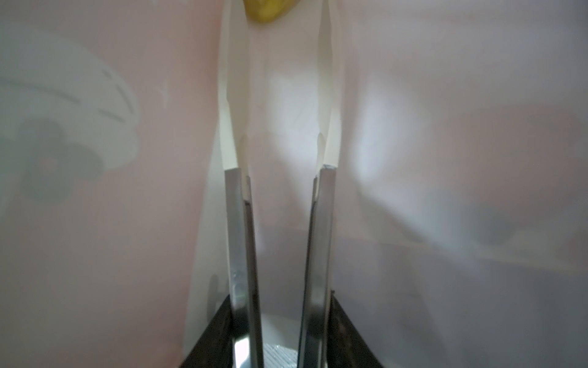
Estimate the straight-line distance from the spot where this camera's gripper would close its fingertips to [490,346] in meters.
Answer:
0.111

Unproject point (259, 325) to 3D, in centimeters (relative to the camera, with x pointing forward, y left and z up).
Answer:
(8.6, 0.9, -5.5)

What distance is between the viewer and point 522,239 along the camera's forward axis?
102 mm

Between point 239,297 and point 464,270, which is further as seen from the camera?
point 464,270

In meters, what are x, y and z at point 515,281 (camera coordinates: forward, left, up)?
(0.103, -0.117, -0.044)

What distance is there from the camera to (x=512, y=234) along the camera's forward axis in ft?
0.340

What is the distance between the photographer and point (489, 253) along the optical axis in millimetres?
107

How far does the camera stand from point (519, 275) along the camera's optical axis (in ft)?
0.336

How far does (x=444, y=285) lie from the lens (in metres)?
0.113

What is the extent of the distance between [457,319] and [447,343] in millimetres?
13

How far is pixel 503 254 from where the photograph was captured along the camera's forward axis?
0.105 meters

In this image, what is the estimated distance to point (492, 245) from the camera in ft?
0.349

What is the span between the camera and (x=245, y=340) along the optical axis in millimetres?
66

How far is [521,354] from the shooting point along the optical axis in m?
0.100

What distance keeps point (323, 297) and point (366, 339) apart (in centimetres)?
7.2

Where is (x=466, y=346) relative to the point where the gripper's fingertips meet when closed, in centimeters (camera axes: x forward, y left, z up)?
(1.3, -9.9, -2.8)

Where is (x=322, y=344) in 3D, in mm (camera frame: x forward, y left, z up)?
(77, -16, -56)

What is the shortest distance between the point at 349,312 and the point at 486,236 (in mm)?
85

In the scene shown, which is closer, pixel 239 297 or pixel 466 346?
pixel 239 297

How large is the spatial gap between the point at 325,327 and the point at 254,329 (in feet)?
0.089
